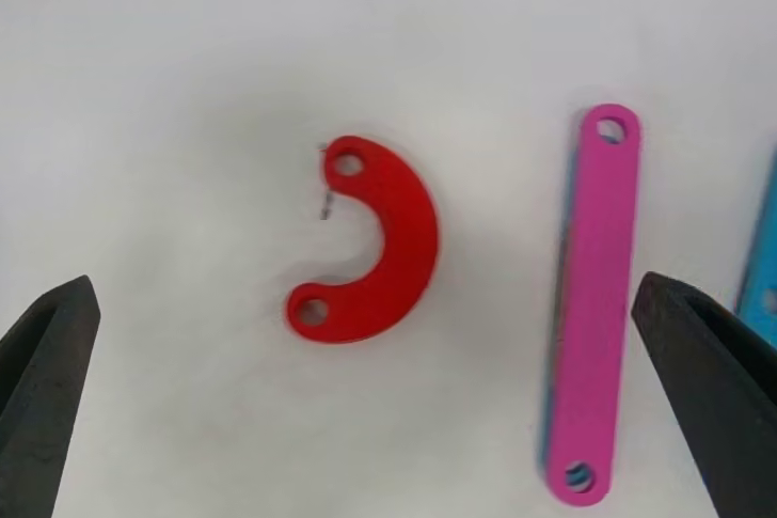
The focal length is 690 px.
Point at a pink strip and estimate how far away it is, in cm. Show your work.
Position in the image: (595, 297)
Endpoints: (575, 505), (613, 103)
Apparent size = sqrt((613 - 575)^2 + (505 - 103)^2) = 404 px
Physical size ≈ 13.0 cm
Depth = focal length * physical size / apparent size = 690 * 13.0 / 404 = 22.2 cm
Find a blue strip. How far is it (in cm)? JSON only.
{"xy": [770, 308], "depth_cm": 22.7}
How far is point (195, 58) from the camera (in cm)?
23.7
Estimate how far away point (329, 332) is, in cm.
22.1
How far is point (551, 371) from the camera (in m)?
0.226
